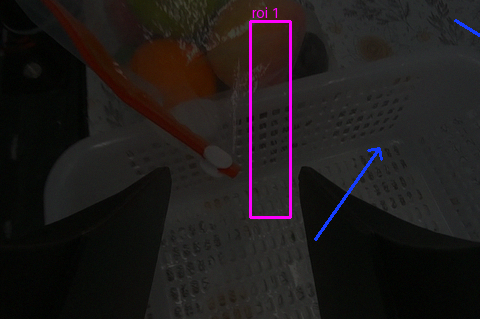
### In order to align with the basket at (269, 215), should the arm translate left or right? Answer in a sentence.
For the basket at (269, 215), it's right.

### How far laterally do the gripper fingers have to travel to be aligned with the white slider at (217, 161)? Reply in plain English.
0.3 in left to line up with the white slider at (217, 161).

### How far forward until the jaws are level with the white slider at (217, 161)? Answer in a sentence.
The white slider at (217, 161) is 0.5 in ahead.

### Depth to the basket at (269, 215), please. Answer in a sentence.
I'd estimate 12.0 in.

